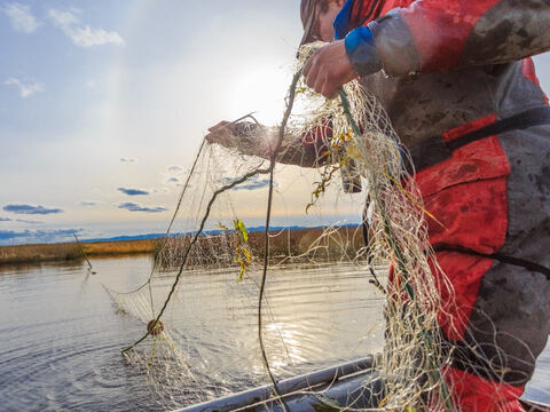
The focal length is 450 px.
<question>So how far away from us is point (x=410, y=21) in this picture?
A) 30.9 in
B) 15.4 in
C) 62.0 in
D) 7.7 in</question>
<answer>A) 30.9 in</answer>
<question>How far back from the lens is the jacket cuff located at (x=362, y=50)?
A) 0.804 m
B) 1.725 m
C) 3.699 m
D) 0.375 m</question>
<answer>A) 0.804 m</answer>
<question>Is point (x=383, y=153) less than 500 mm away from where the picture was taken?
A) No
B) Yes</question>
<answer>A) No</answer>
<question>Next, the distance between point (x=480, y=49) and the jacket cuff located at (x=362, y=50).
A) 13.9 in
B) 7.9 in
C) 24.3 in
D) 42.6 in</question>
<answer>B) 7.9 in</answer>
